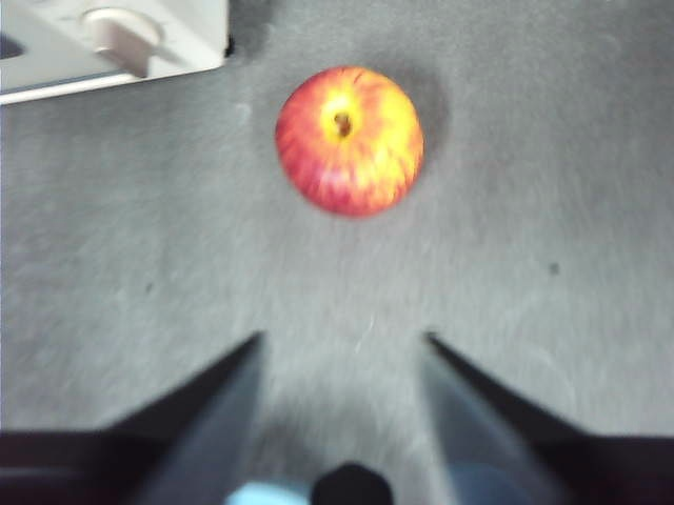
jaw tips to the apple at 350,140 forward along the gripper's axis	0.11 m
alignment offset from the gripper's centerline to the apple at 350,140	0.00 m to the right, then 0.04 m up
